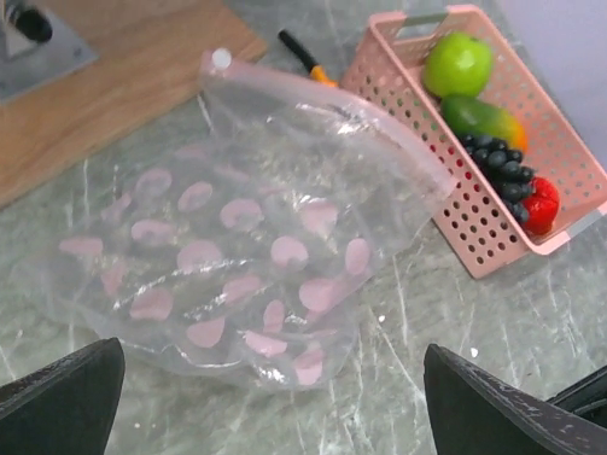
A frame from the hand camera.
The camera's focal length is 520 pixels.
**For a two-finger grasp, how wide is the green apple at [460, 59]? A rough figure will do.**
Around 8 centimetres, I'd say.

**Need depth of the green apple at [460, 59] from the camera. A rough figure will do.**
The camera is 60 centimetres from the green apple at [460, 59].

